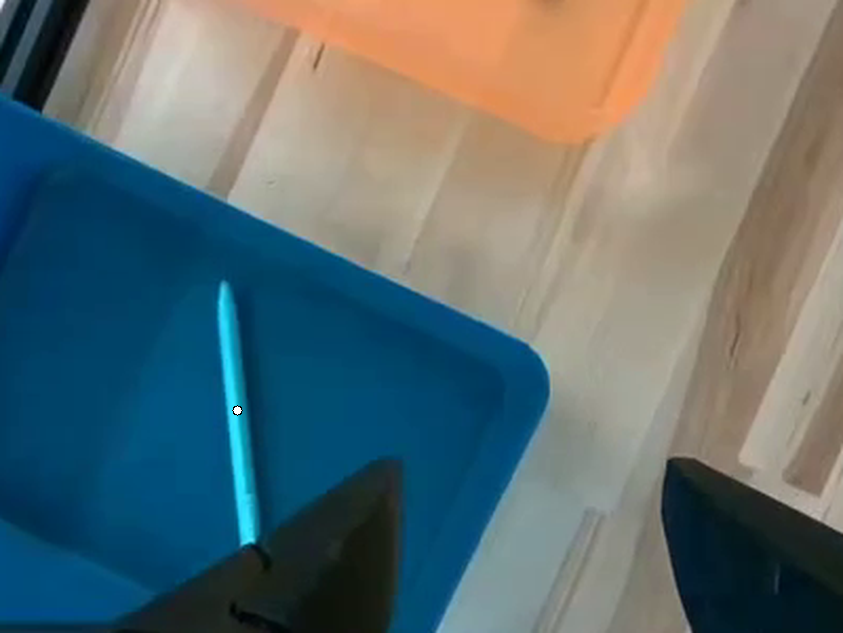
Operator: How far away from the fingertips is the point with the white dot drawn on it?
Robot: 234 millimetres
